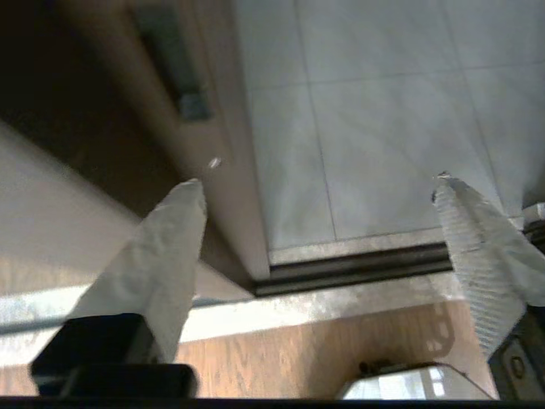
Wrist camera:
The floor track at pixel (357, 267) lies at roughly 49.2 inches from the camera.
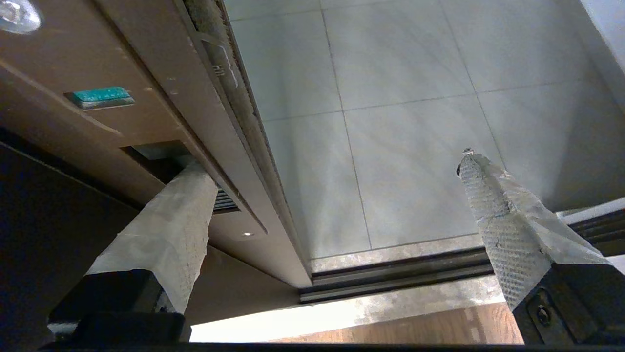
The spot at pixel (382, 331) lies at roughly 44.7 inches from the camera.
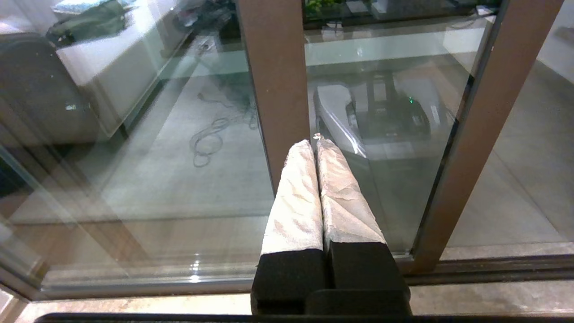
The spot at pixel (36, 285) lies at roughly 45.1 inches from the camera.
